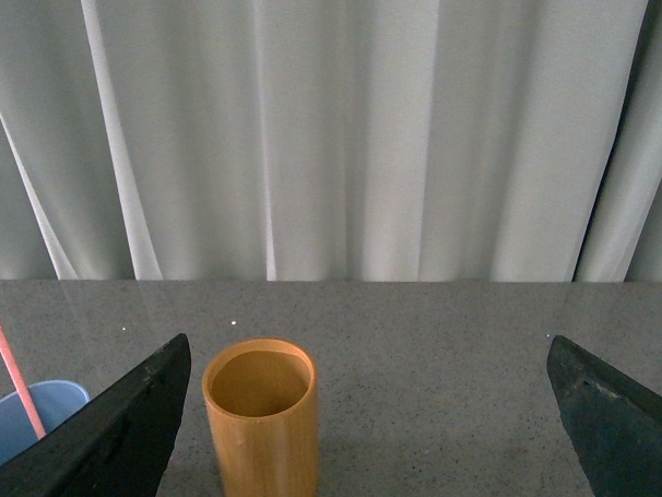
<question>How far is the spot at 210,121 from where the picture was taken (cm)?</question>
<answer>56.0cm</answer>
<question>I'm wondering how far the spot at 368,158 is from the spot at 353,247. In cm, please.</question>
<answer>14.2cm</answer>
<question>Is the spot at 612,133 nearer than 30cm to the camera or not?</question>
<answer>no</answer>
<question>From the camera, how far is the spot at 343,450 (cm)?</question>
<answer>39.9cm</answer>
